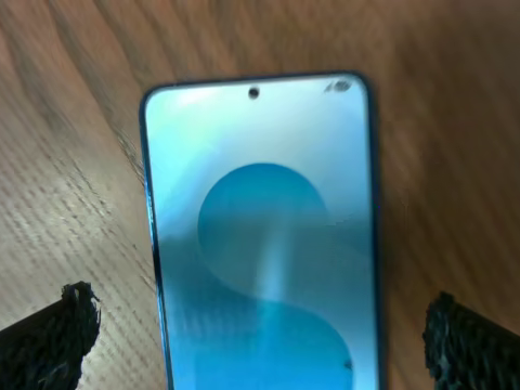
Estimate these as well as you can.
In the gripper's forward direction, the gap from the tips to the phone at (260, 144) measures 4.4 cm.
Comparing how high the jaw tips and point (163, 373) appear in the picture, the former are higher.
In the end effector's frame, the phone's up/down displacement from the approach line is 3.5 cm up.
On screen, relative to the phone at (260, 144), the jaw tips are lower.
